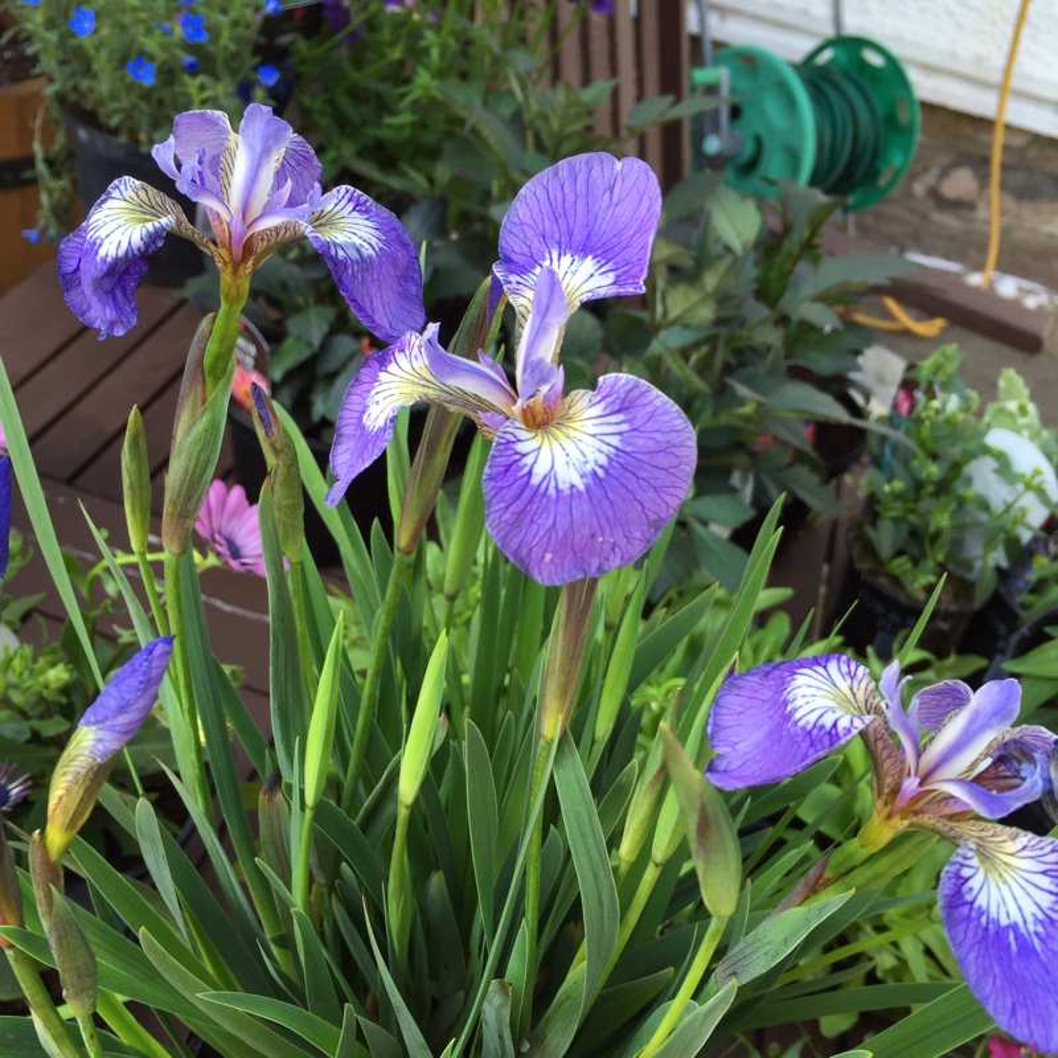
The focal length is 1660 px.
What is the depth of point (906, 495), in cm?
101.6
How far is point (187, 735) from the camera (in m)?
0.584
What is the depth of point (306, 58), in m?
1.183
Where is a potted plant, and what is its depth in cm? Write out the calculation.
Position in the image: (753, 356)
Opposite edges: (737, 574), (745, 197)
Span in the image = sqrt((745 - 737)^2 + (574 - 197)^2) = 377 px
Real span ≈ 22.3 cm
Distance from the camera = focal length * real span / span in the image = 1660 * 22.3 / 377 = 98.2 cm
